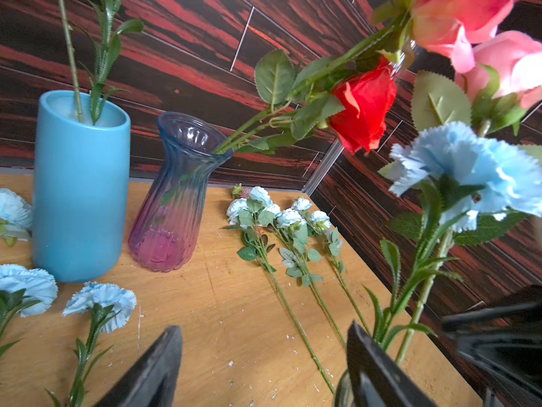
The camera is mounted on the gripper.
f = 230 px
distance camera the surface at x=376, y=240
Answer in cm. Answer in a sentence.
In this image, the depth of the surface at x=376, y=240 is roughly 76.3 centimetres.
What distance is the surface at x=119, y=329 from the camera at? Answer in cm. Tell me briefly.
The camera depth at the surface at x=119, y=329 is 27.7 centimetres.
Which is further into the scene, the surface at x=57, y=157 or the surface at x=149, y=37? Answer in a sentence.
Comparing the surface at x=149, y=37 and the surface at x=57, y=157, the more distant object is the surface at x=149, y=37.
Which sits further from the lens, the surface at x=66, y=201 or the surface at x=287, y=173? Answer in a sentence.
Comparing how far the surface at x=287, y=173 and the surface at x=66, y=201 are from the camera, the farther is the surface at x=287, y=173.
Distance from the surface at x=287, y=173 to the surface at x=119, y=329? Answer in cm. Answer in a sentence.
The distance from the surface at x=119, y=329 to the surface at x=287, y=173 is 64.3 centimetres.
